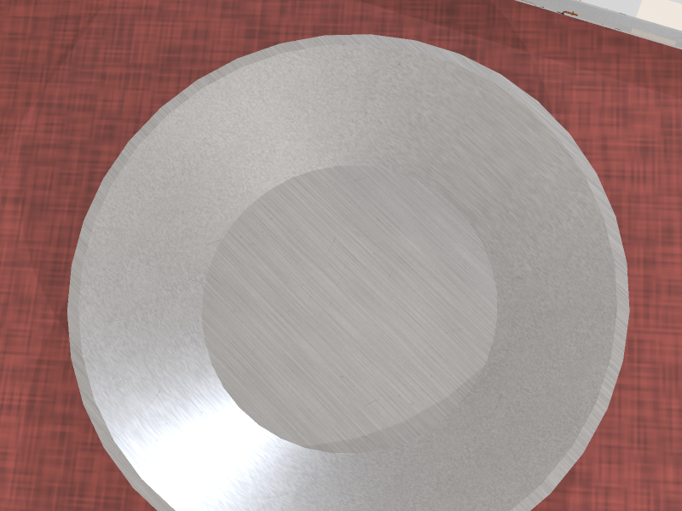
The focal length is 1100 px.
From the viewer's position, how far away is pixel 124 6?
334 mm

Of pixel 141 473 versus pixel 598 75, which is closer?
pixel 141 473

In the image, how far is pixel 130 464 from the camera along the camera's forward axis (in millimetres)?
272

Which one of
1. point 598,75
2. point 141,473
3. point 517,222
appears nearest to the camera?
point 141,473

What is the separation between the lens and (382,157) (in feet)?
1.006

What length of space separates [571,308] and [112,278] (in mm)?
121

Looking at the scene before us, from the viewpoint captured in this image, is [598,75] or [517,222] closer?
[517,222]

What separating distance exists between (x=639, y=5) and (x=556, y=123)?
4.9 cm

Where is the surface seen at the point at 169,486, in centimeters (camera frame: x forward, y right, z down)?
(27.2, -4.3, 5.7)

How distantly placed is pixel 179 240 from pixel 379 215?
5.6 centimetres

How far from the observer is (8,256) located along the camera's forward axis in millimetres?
314

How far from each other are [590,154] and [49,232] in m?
0.156

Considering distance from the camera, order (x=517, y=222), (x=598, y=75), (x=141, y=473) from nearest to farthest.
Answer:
(x=141, y=473) < (x=517, y=222) < (x=598, y=75)

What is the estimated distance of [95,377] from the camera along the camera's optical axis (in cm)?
28.1

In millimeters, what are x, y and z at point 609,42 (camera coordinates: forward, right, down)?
(316, 78, -62)

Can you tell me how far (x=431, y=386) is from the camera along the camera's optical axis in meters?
0.289

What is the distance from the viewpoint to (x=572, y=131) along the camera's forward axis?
310 millimetres

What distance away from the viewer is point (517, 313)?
0.289 meters

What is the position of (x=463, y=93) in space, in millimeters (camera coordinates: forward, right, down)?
(296, 33, -44)

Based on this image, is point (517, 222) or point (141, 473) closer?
point (141, 473)

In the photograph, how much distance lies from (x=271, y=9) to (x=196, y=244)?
78 millimetres

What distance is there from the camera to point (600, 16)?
317 millimetres
